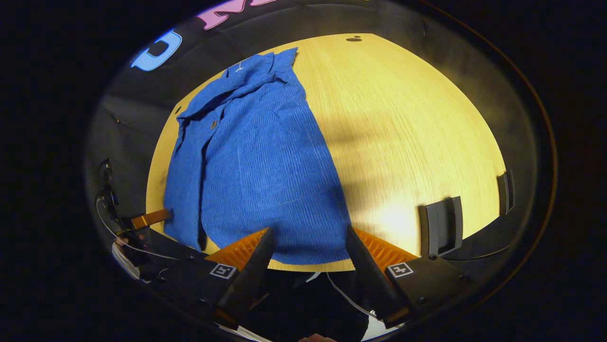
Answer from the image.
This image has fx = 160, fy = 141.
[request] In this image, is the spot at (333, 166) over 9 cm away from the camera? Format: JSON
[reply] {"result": true}
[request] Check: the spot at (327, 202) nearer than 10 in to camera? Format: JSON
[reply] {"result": true}
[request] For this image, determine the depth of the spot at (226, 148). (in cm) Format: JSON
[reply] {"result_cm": 23.4}
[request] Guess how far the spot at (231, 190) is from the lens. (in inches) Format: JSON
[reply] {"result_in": 8.2}
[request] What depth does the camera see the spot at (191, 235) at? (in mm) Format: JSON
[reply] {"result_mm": 203}
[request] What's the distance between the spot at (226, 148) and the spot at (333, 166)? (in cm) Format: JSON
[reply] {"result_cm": 18.2}
